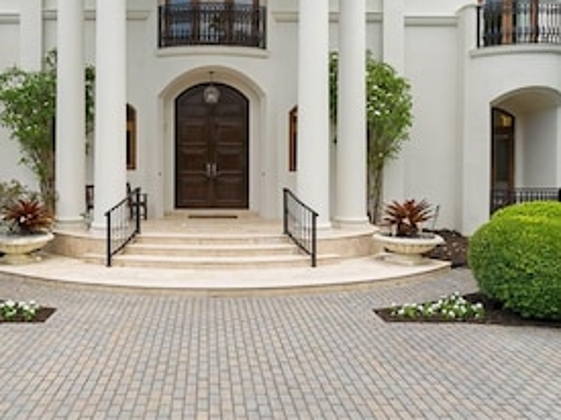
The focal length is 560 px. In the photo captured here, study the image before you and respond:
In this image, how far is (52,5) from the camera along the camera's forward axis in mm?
13406

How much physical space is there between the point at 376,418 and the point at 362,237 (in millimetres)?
6922

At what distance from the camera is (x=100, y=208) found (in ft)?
34.7

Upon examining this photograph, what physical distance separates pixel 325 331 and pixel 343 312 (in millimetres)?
953

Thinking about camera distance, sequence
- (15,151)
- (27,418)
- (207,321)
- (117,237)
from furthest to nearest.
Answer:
(15,151) > (117,237) > (207,321) > (27,418)

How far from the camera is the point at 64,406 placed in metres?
4.76

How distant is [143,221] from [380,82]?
646 cm

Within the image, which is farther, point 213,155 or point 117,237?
point 213,155

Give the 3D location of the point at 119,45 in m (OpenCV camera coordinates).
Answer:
(-3.19, -3.24, 10.56)

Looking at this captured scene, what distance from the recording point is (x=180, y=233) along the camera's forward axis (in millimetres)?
11226

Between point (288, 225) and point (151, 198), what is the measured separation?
148 inches

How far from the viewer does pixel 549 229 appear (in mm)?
8034

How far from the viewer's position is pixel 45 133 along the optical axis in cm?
1226

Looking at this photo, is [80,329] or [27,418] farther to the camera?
[80,329]

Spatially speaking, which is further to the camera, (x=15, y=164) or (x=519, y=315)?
(x=15, y=164)

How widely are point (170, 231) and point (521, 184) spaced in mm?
10001

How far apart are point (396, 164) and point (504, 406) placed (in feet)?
32.5

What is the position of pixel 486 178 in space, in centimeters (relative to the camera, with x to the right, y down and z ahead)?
(501, -84, 1476)

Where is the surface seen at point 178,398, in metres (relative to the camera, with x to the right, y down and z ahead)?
(-0.94, 1.68, 5.07)

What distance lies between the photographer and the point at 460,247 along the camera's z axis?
13.3 m

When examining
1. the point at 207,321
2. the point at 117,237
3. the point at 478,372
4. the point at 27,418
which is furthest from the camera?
the point at 117,237

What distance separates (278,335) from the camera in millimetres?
7108

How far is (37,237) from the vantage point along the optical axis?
10.4m
